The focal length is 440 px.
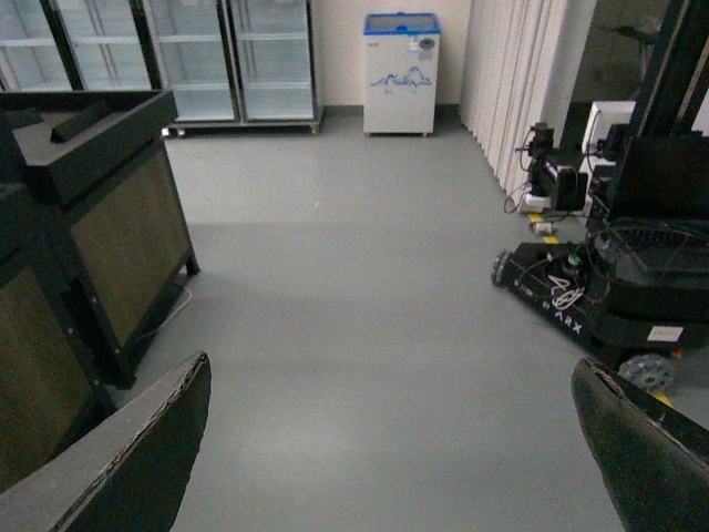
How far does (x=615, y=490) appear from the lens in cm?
8.6

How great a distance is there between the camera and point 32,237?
2.866 feet

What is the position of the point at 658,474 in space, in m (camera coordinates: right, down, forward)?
(0.052, 0.035, 0.075)

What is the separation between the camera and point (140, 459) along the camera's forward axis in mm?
72

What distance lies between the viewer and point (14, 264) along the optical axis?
835 mm

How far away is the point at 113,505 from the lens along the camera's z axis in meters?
0.07

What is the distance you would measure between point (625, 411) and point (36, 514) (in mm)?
96

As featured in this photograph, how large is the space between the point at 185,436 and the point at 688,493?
88 mm

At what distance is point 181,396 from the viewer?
84 millimetres

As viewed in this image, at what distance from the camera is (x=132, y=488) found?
71 mm

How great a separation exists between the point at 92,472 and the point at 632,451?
9.2cm

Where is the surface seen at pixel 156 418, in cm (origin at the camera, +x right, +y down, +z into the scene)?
(-3.4, 2.6, 7.6)

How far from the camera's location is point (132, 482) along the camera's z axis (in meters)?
0.07

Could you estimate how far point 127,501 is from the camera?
0.07m

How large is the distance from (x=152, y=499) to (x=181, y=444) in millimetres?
11

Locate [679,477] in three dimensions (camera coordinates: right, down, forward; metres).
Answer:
(0.053, 0.033, 0.071)
